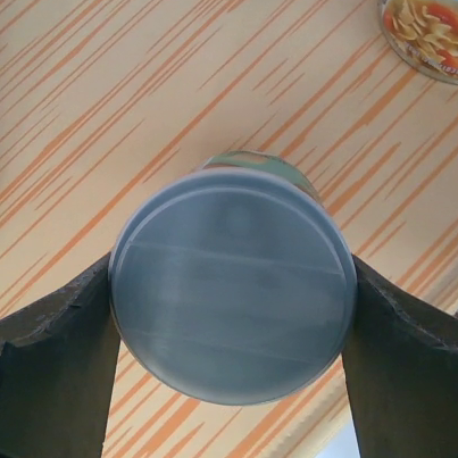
Q: How wide is the small can from the gripper's point of view in cm?
A: 6.4
Q: Depth estimate for the small can, please. In cm, please.
A: 11.6
